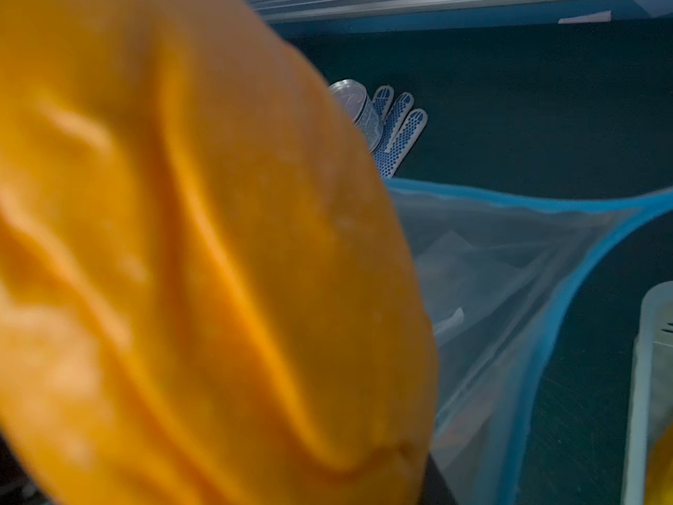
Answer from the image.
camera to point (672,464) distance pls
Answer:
21.8 centimetres
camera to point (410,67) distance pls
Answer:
46.7 centimetres
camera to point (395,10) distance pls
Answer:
42.7 centimetres
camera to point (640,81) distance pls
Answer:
33.0 centimetres
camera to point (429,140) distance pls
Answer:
41.4 centimetres
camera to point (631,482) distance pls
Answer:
19.0 centimetres
